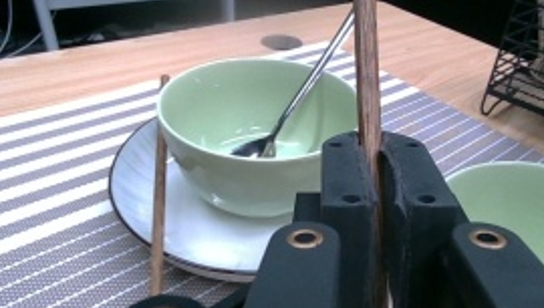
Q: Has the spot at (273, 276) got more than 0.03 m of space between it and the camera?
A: Yes
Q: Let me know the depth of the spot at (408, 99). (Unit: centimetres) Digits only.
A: 42.4
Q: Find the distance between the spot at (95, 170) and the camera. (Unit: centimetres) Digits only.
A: 32.1
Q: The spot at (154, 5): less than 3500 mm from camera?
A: Yes
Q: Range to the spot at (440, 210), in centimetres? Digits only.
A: 7.4
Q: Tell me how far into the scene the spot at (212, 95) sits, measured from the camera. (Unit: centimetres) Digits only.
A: 30.0
